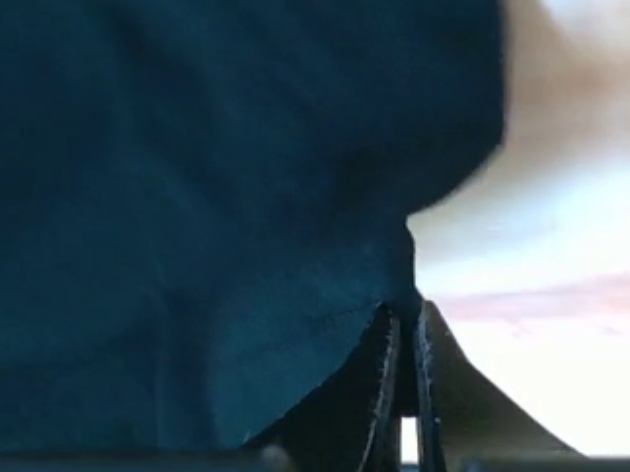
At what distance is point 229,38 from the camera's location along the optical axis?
0.21m

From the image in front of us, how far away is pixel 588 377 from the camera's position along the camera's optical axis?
0.22m

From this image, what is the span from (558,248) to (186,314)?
125 mm

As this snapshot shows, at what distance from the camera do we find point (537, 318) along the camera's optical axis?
21.5cm

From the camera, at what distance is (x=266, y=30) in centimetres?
20.7

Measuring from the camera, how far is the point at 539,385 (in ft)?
0.74

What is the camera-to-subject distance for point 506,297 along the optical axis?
217 millimetres

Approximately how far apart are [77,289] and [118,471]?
0.795 feet

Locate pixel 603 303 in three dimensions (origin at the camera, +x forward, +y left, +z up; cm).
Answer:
(20.2, -8.0, -1.9)

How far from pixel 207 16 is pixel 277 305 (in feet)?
0.29

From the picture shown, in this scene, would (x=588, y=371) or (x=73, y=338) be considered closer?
(x=588, y=371)

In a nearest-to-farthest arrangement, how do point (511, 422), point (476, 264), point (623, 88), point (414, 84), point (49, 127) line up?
point (511, 422)
point (623, 88)
point (414, 84)
point (476, 264)
point (49, 127)

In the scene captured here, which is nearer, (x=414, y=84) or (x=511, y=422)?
(x=511, y=422)

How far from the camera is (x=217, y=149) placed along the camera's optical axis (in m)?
0.23

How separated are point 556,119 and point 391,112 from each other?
0.04 meters

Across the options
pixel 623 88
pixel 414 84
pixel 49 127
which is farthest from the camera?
pixel 49 127

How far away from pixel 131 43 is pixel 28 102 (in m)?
0.05

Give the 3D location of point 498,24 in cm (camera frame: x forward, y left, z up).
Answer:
(17.9, -4.5, 5.1)

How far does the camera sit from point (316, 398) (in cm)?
9.8

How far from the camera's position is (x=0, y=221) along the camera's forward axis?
26.7 cm

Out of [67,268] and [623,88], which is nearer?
[623,88]

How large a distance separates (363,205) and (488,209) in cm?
3.6

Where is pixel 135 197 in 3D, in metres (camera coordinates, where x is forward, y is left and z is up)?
(0.250, 0.056, 0.012)
